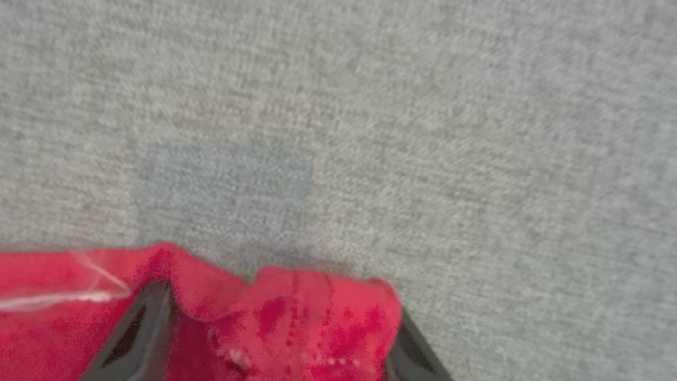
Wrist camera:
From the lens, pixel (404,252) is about 0.102m away.
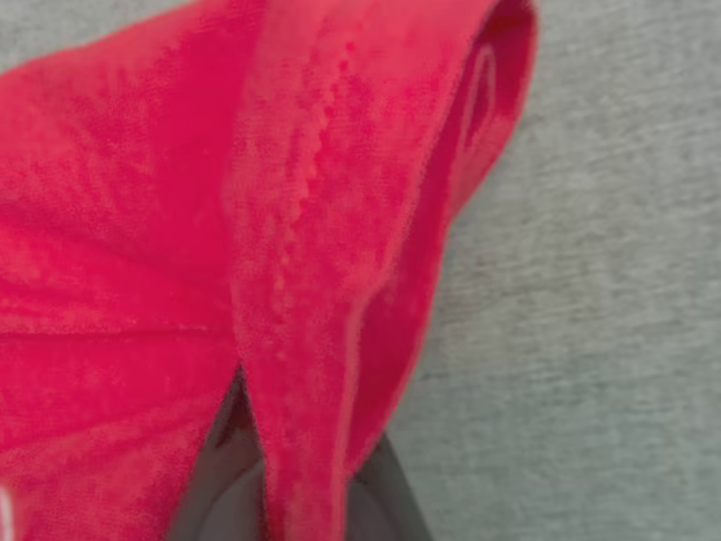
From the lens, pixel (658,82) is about 0.096m away.
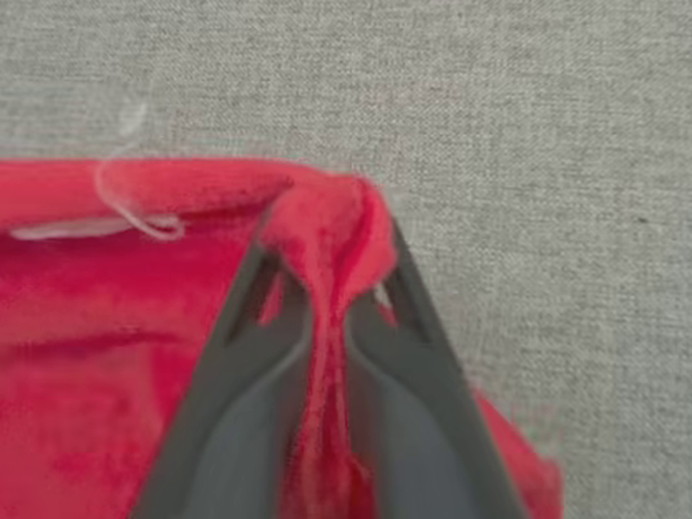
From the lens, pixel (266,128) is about 0.182m away.
